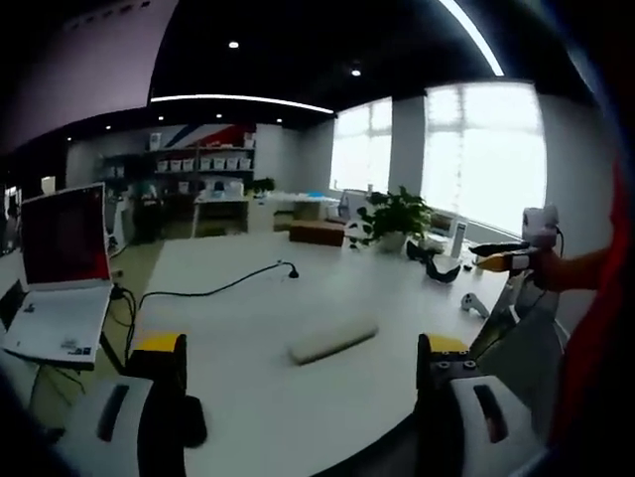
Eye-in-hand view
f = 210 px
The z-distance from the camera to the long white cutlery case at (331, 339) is 0.46 m.
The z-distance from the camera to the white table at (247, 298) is 0.60 m.
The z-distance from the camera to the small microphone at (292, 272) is 0.76 m.
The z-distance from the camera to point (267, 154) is 5.71 m.
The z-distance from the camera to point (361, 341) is 0.46 m.
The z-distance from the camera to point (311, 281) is 0.74 m.
